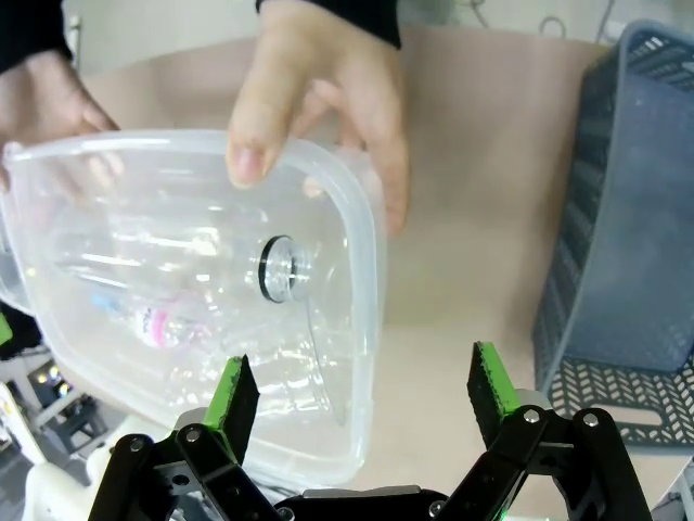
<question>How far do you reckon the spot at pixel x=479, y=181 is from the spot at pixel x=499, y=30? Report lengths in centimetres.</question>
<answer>Just about 14cm.</answer>
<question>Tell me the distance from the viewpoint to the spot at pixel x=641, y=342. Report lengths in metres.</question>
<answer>About 0.32m from the camera.</answer>
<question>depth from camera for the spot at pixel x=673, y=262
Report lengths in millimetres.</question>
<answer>Roughly 286mm.</answer>
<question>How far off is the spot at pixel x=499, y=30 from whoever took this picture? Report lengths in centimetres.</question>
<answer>I'd estimate 27cm.</answer>
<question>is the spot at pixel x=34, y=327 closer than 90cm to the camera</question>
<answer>No.</answer>
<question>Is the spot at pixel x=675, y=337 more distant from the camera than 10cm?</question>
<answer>Yes.</answer>
